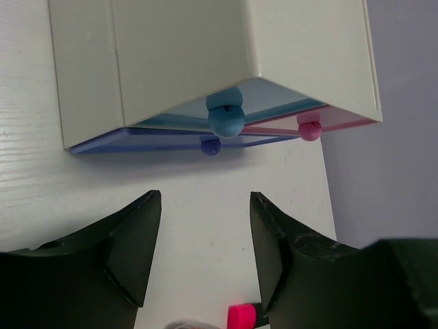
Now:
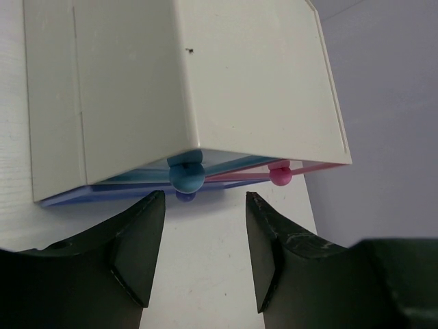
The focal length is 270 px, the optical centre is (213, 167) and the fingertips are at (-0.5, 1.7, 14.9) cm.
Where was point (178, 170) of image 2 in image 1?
[219, 112]
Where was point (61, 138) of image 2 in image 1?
[92, 81]
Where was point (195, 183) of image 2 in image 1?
[235, 127]
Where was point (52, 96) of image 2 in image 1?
[80, 37]
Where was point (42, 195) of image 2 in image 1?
[73, 142]
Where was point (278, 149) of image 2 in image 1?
[325, 93]
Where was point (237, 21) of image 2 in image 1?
out of view
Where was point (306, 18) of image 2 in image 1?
out of view
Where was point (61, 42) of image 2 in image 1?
out of view
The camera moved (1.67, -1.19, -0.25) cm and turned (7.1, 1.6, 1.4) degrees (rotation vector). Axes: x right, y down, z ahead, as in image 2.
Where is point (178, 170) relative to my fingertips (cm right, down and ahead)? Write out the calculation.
Same point in image 1: (219, 112)
Lens distortion: small
Corrected for the turn = (219, 112) rotated by (-7.1, -1.6, -1.4) degrees = (210, 146)
Shift in x = 210 - 178 = 32 px
Pixels from centre = 210 - 213 = -3 px
Depth = (focal length · move right - pixels from centre · move ahead) / shift = (270 · 1.67 - (-3) · (-0.25)) / 32 = (450.9 - 0.75) / 32 = 450.15 / 32 = 14.1 cm
Right of the camera = (x - centre x) · depth / focal length = (178 - 213) · 14.1 / 270 = -1.8 cm
Down from the camera = (y - centre y) · depth / focal length = (170 - 167) · 14.1 / 270 = 0.2 cm
Offset = (right, down, depth) - fingertips = (-1.8, 0.2, 14.1) - (-0.5, 1.7, 14.9) = (-1.3, -1.5, -0.8) cm
Between the fingers? maybe
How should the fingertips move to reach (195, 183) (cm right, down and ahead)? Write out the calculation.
Same point in image 1: (235, 127)
Lens distortion: small
Corrected for the turn = (235, 127) rotated by (-7.1, -1.6, -1.4) degrees = (227, 160)
Shift in x = 227 - 195 = 32 px
Pixels from centre = 227 - 213 = 14 px
Depth = (focal length · move right - pixels from centre · move ahead) / shift = (270 · 1.67 - 14 · (-0.25)) / 32 = (450.9 - (-3.5)) / 32 = 454.4 / 32 = 14.2 cm
Right of the camera = (x - centre x) · depth / focal length = (195 - 213) · 14.2 / 270 = -0.9 cm
Down from the camera = (y - centre y) · depth / focal length = (183 - 167) · 14.2 / 270 = 0.8 cm
Offset = (right, down, depth) - fingertips = (-0.9, 0.8, 14.2) - (-0.5, 1.7, 14.9) = (-0.4, -0.9, -0.7) cm
Between the fingers? maybe
